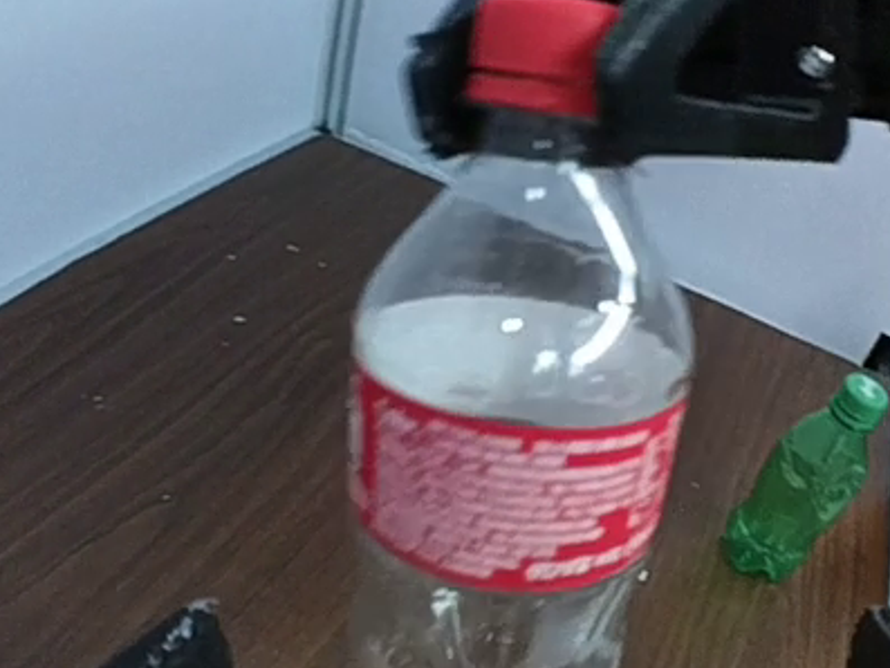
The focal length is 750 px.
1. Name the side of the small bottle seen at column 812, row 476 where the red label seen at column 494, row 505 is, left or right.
left
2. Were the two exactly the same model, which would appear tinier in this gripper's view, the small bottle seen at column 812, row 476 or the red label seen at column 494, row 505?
the small bottle
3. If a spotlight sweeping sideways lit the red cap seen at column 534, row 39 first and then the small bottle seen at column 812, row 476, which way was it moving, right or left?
right
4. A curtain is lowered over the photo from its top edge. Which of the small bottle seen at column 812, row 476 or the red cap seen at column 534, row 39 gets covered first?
the red cap
